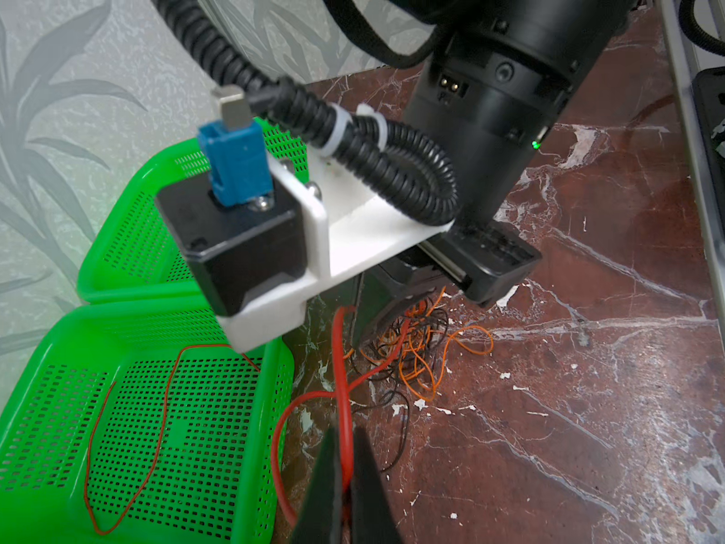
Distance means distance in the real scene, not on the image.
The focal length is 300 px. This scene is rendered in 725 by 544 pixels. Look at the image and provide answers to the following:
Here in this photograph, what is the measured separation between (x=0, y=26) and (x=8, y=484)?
1.727 feet

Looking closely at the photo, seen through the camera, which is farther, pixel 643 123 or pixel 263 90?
pixel 643 123

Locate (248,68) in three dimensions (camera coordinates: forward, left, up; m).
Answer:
(0.069, 0.027, 0.044)

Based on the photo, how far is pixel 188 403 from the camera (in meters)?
0.378

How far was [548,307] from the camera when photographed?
0.301 metres

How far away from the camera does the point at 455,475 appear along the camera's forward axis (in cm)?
26.7

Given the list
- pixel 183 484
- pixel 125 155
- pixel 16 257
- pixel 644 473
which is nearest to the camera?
pixel 644 473

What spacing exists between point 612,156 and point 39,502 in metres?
0.759

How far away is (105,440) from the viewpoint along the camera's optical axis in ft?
1.301

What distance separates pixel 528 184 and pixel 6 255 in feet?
2.204

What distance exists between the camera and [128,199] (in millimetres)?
474

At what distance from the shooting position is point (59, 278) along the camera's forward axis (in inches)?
17.15

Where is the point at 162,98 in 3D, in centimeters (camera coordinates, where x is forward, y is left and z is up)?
(55.5, 37.8, 30.5)

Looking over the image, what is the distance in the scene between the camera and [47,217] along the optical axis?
42.0 cm

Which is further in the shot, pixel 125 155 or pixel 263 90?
pixel 125 155

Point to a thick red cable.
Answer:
(338, 348)

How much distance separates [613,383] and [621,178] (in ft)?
0.658

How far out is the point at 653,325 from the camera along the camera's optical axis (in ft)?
0.883
